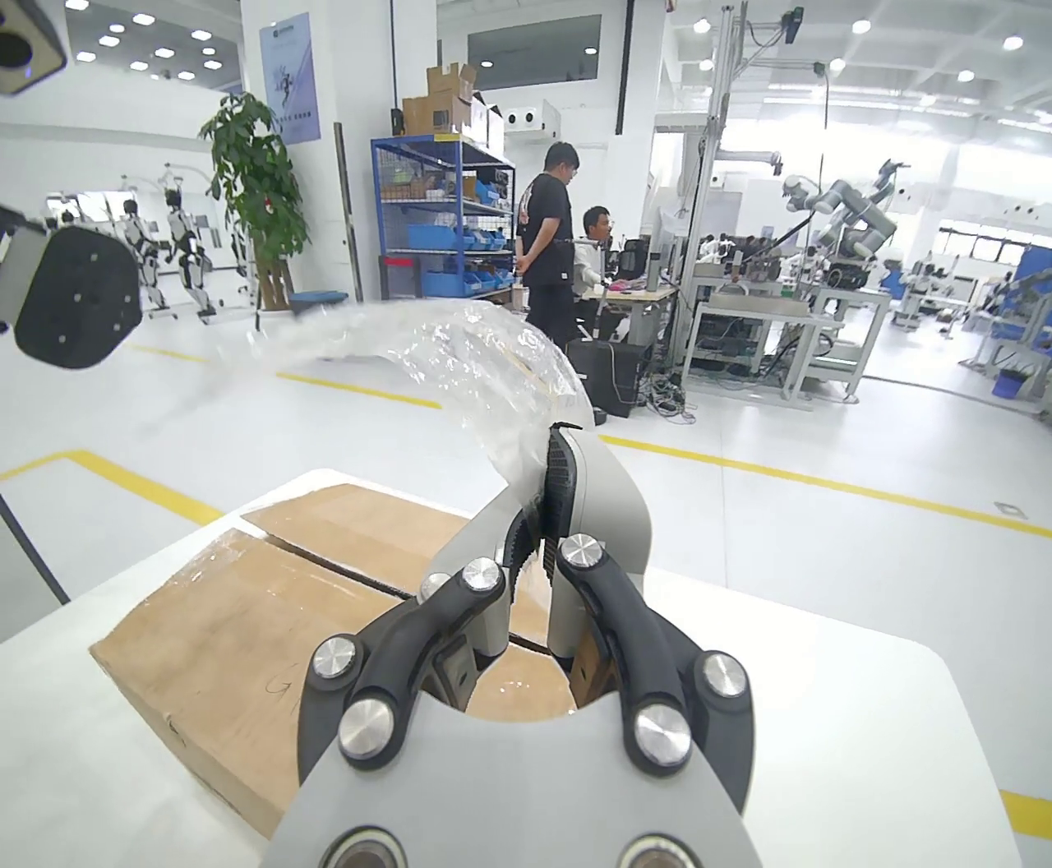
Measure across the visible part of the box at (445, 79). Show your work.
Physical span ≈ 35.4 cm
Edge pixels: (426, 76), (473, 84)
Apparent span = √((473 − 426)² + (84 − 76)²) = 48 px
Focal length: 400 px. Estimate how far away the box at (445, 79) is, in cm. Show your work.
Distance = focal length × physical span / apparent span = 400 × 35.4 / 48 = 295.0 cm
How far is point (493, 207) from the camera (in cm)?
362.3
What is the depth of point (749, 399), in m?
2.88
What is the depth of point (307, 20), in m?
2.58
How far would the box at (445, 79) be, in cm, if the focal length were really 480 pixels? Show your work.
Distance = focal length × physical span / apparent span = 480 × 35.4 / 48 = 354.0 cm
